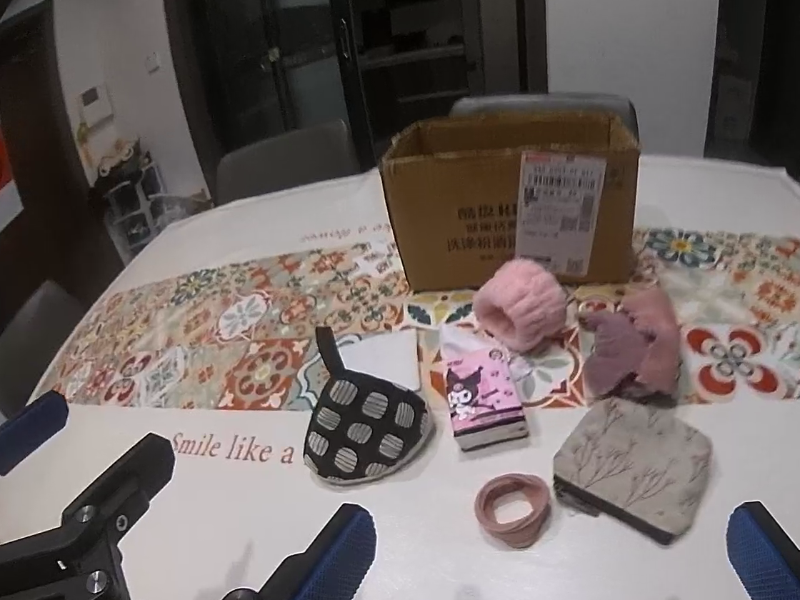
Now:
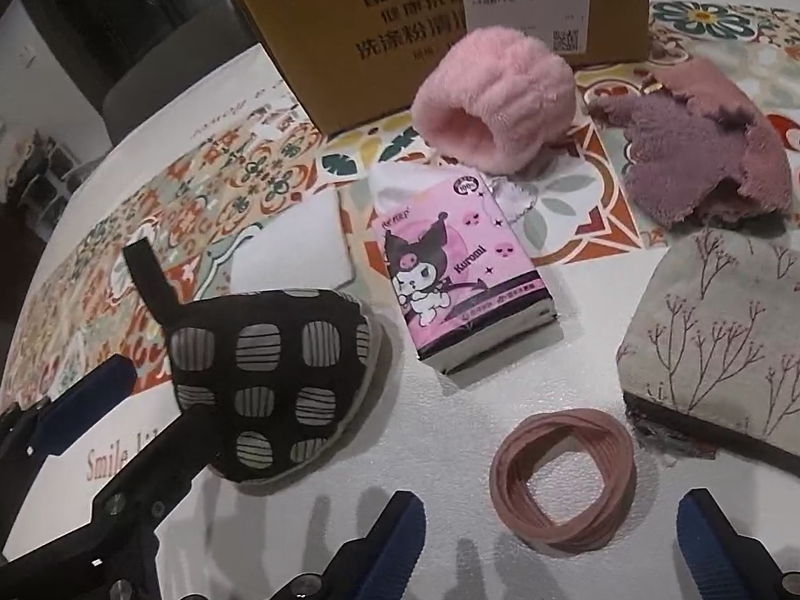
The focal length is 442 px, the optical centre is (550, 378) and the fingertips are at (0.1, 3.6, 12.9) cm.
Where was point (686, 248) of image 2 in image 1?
[600, 407]
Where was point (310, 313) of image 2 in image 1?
[403, 398]
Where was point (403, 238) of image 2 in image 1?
[457, 374]
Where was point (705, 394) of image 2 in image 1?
[595, 481]
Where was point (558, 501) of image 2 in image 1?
[504, 514]
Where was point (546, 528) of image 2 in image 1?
[497, 521]
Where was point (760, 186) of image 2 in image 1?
[650, 377]
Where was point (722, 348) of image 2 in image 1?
[610, 461]
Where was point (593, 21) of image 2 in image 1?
[593, 256]
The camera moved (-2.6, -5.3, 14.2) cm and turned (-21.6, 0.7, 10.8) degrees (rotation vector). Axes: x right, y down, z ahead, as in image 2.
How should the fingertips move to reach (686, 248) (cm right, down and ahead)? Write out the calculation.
In image 1: (600, 407)
Lens distortion: too large to triangulate
Depth by eye ≈ 15.0 cm
Right of the camera ≈ 4.9 cm
Down from the camera ≈ -4.7 cm
Offset = (right, down, depth) - fingertips = (4.9, -4.7, 15.0) - (0.1, 3.6, 12.9) = (4.8, -8.3, 2.1) cm
Is that point where the fingertips would close? no
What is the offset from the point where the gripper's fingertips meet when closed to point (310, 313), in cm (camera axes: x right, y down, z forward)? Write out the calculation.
In image 1: (403, 398)
Lens distortion: too large to triangulate
Depth by eye ≈ 14.0 cm
Right of the camera ≈ -8.6 cm
Down from the camera ≈ -2.3 cm
Offset = (right, down, depth) - fingertips = (-8.6, -2.3, 14.0) - (0.1, 3.6, 12.9) = (-8.7, -5.9, 1.1) cm
Is that point where the fingertips would close? no
